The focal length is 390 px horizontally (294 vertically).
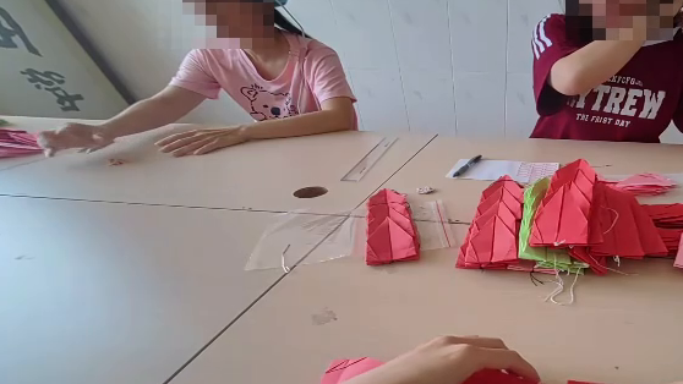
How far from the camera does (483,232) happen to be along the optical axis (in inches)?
17.06

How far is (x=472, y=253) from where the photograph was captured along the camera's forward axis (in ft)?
1.341

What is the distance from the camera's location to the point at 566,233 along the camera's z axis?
340mm

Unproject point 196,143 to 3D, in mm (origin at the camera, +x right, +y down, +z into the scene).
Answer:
(-274, -125, 1031)

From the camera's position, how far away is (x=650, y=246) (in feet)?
1.100

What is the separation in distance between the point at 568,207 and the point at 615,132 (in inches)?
23.80

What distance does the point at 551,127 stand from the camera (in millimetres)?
876

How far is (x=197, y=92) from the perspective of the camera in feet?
4.152

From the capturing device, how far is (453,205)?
1.889ft

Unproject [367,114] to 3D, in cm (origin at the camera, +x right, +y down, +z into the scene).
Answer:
(15.2, -53.8, 225.7)

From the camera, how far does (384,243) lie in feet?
1.576

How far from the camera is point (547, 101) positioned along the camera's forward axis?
0.777 m

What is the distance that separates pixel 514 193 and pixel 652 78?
594mm

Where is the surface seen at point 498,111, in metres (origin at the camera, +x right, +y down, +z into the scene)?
(0.743, -0.548, 1.876)
